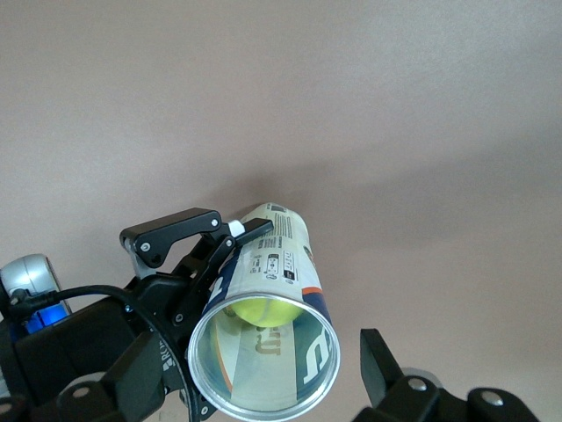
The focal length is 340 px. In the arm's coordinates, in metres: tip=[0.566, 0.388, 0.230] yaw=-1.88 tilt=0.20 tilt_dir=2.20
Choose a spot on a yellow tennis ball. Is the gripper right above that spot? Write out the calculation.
Yellow tennis ball: pixel (263, 310)
Spot straight below the gripper: (289, 230)
Offset right in the picture ≈ -0.012 m
Offset up in the picture ≈ -0.035 m
Picture right, in the arm's axes = (cos(yaw), sin(yaw)) = (cos(-1.88), sin(-1.88)) = (-0.304, -0.953)
Picture up, in the arm's axes = (-sin(yaw), cos(yaw)) = (0.953, -0.304)
Move = offset right × picture right + offset up × picture up = -0.012 × (-0.304, -0.953) + (-0.035) × (0.953, -0.304) = (-0.030, 0.022) m
Goal = tip + move = (0.566, 0.388) + (-0.030, 0.022) = (0.536, 0.410) m
Length of the move = √((-0.030)² + 0.022²) = 0.037 m
Lined up (within 0.02 m)? 0.037 ≥ 0.02, so no
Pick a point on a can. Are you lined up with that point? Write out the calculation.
Can: pixel (281, 255)
Spot straight below the gripper: (289, 230)
Offset right in the picture ≈ 0.001 m
Offset up in the picture ≈ 0.007 m (measured in the arm's xy plane; from this camera angle, the point appears below the landing spot)
Picture right, in the arm's axes = (cos(yaw), sin(yaw)) = (cos(-1.88), sin(-1.88)) = (-0.304, -0.953)
Picture up, in the arm's axes = (-sin(yaw), cos(yaw)) = (0.953, -0.304)
Move = offset right × picture right + offset up × picture up = 0.001 × (-0.304, -0.953) + 0.007 × (0.953, -0.304) = (0.006, -0.003) m
Goal = tip + move = (0.566, 0.388) + (0.006, -0.003) = (0.572, 0.385) m
Length of the move = √(0.006² + (-0.003)²) = 0.007 m
Lined up (within 0.02 m)? 0.007 < 0.02, so yes
